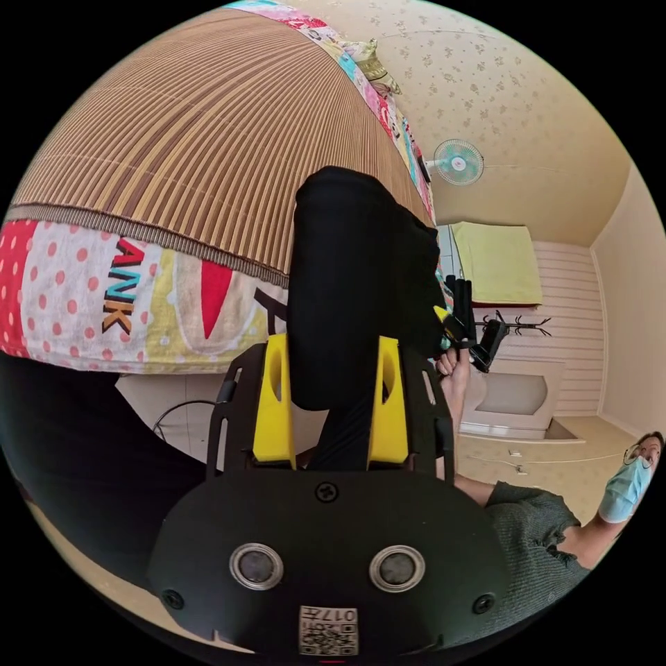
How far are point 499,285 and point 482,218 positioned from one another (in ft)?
3.133

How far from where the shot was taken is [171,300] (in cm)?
12.8

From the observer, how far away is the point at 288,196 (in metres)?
0.218

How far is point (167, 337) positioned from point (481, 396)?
116.40 inches

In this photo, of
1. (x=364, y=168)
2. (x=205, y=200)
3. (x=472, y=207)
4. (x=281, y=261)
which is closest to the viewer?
(x=205, y=200)

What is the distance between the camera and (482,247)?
1.950 m

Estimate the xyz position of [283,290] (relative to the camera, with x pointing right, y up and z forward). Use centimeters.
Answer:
(-6.2, 5.9, 22.4)

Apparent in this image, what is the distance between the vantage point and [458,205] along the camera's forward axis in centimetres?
179.5

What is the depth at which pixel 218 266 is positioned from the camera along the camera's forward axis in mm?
157

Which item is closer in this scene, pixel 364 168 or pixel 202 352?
pixel 202 352

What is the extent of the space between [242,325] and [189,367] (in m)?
0.073

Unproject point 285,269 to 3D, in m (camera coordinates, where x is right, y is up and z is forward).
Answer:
(-0.060, 0.084, 0.221)

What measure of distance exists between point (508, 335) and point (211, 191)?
3.018 metres

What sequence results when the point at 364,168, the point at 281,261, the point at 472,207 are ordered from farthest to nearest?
the point at 472,207 → the point at 364,168 → the point at 281,261

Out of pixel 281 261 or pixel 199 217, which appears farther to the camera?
pixel 281 261

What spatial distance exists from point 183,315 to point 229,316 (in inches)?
1.84

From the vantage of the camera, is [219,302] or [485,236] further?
[485,236]

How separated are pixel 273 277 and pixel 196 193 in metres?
0.124

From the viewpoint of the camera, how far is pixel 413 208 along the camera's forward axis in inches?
30.82

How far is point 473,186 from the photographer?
1.451 m

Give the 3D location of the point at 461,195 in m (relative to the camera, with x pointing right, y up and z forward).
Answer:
(1.492, 1.704, 1.632)

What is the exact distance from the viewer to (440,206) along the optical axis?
191.3cm

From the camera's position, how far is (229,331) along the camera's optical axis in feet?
0.596
